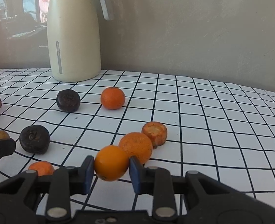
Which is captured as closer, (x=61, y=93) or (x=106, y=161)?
(x=106, y=161)

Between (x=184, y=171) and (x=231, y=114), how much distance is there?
0.612 ft

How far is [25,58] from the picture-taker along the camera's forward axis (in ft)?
1.822

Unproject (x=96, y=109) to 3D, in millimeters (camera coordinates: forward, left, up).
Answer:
(319, 72, 5)

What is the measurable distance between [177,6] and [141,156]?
406mm

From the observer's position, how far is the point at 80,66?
0.406 metres

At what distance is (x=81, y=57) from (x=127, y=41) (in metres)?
0.153

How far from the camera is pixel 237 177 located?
194 millimetres

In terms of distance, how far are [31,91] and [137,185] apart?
38.3 centimetres

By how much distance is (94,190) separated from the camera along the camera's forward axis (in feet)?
0.574

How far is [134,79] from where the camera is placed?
0.446m

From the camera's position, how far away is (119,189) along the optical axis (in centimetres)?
18.0

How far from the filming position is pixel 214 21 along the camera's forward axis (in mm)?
420

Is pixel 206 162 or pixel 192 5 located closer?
pixel 206 162

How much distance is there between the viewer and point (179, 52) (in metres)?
0.478

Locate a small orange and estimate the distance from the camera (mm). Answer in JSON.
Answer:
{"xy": [41, 168], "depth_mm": 161}

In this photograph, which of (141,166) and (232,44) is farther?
(232,44)

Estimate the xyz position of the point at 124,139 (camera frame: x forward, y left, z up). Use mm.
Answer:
(204, 14, -31)

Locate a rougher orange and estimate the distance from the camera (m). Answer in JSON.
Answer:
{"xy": [137, 146], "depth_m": 0.196}
